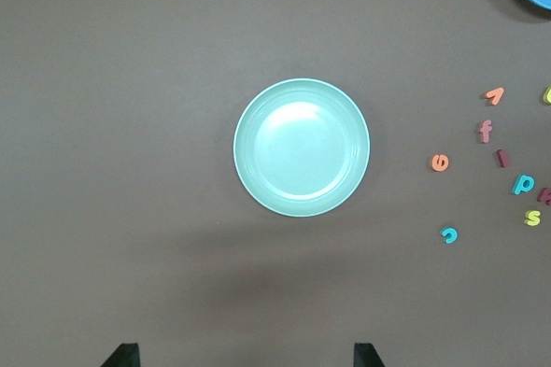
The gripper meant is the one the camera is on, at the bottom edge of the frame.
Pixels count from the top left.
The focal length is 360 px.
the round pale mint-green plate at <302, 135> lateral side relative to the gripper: right
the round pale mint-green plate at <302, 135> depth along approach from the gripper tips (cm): 38.7
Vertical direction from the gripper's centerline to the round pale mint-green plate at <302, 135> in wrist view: up
